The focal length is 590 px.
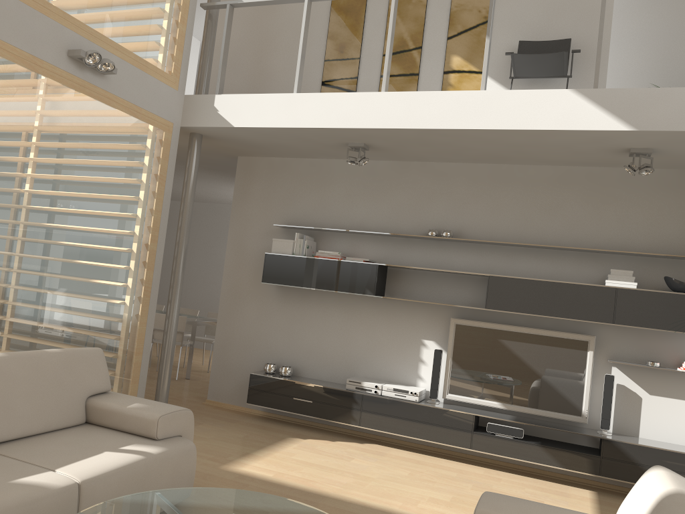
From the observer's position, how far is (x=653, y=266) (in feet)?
16.2

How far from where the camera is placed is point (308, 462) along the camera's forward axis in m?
4.69

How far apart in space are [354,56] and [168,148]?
2.16 m

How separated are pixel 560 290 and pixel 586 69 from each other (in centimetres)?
201

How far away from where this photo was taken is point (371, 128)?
189 inches

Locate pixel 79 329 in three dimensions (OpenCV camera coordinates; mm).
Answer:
(-2025, 560, 4576)

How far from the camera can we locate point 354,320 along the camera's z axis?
5.85 meters

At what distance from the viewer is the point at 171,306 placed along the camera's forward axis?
18.2 ft

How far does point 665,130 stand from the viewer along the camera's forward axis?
13.2ft

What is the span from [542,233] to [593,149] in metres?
0.91

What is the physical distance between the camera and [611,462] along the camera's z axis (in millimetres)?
4655

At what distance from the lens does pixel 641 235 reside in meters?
5.00

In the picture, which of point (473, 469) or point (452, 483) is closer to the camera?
point (452, 483)

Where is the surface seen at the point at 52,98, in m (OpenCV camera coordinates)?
(-2.03, -1.11, 4.16)

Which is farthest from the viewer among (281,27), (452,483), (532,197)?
(281,27)

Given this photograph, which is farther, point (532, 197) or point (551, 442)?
point (532, 197)

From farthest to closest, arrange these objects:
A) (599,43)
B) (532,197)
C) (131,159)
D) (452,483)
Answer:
(532,197)
(131,159)
(452,483)
(599,43)

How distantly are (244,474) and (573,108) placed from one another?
3506 millimetres

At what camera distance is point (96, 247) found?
466cm

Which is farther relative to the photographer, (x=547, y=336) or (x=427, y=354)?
(x=427, y=354)

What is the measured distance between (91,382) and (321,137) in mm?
2830

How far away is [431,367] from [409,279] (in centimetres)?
85

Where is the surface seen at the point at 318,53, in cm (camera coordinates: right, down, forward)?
(-26, -216, 628)
